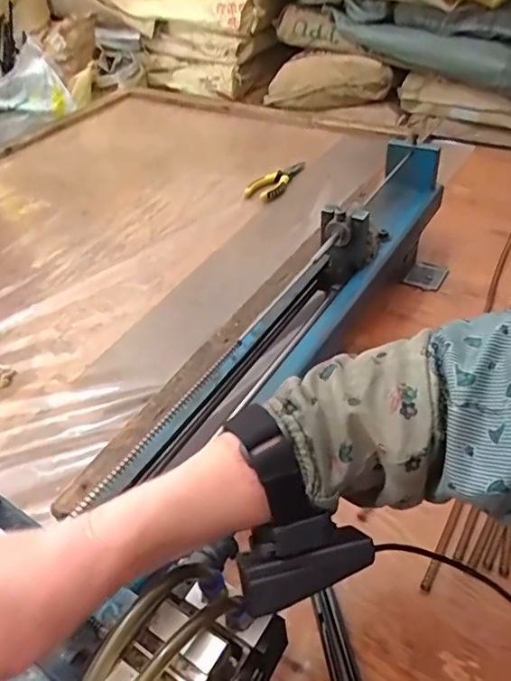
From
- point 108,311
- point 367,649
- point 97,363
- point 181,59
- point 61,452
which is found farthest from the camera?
point 181,59

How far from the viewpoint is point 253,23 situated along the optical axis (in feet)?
5.419

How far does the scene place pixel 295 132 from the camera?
1.100 meters

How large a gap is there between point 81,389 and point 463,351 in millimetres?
470

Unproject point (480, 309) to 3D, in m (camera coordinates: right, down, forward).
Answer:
(0.297, -0.041, 0.697)

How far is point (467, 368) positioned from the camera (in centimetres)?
26.3

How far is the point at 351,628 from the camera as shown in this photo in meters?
0.406

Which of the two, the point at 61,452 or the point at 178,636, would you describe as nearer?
the point at 178,636

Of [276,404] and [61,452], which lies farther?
[61,452]

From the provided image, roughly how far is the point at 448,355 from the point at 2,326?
62.1 cm

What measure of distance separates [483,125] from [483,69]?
0.188 m

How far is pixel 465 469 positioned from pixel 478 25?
1.445 meters

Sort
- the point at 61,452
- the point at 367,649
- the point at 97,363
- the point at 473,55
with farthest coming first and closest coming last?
the point at 473,55 > the point at 97,363 > the point at 61,452 > the point at 367,649

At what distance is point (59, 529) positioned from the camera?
24.6 centimetres

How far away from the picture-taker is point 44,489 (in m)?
0.520

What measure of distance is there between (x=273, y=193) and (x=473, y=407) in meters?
0.726

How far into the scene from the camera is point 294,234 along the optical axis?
0.865 meters

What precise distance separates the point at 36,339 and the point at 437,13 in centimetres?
130.1

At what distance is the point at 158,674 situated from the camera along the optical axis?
250 millimetres

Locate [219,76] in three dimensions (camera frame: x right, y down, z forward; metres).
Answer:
(-0.123, -0.910, 1.819)

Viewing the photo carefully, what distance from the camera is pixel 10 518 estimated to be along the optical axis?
15.10 inches

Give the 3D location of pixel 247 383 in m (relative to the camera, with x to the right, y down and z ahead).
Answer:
(-0.009, 0.051, 0.629)

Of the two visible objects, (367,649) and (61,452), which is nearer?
(367,649)
